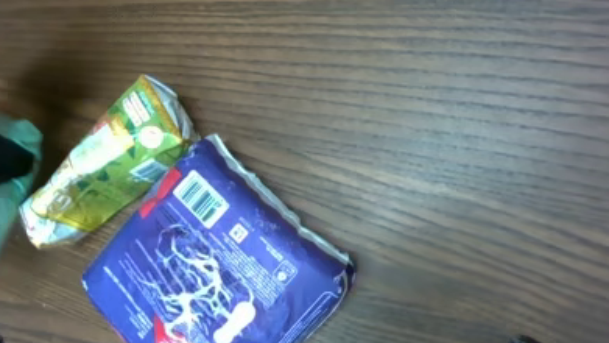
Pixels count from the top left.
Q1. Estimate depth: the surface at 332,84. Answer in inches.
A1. 13.3 inches

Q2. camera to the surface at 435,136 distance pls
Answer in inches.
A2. 12.6 inches

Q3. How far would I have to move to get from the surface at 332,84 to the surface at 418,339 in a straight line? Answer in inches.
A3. 6.6 inches

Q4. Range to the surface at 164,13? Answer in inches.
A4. 14.5 inches

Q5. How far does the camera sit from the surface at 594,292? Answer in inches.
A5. 11.7 inches

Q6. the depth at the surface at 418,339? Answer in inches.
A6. 12.4 inches

